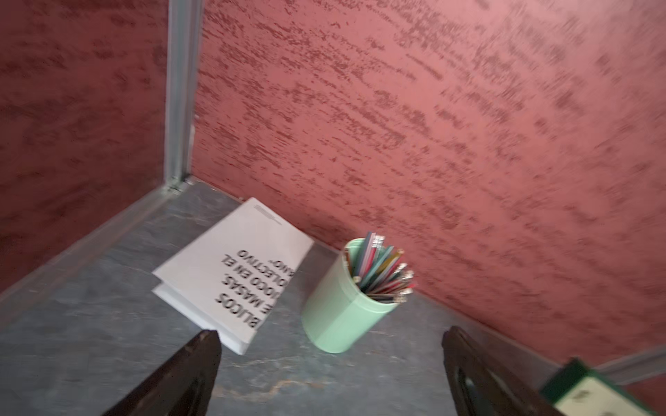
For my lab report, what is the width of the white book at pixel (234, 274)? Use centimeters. 15.6 cm
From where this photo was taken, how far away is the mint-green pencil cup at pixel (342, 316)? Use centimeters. 32.7 cm
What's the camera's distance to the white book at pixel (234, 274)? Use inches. 14.2 in
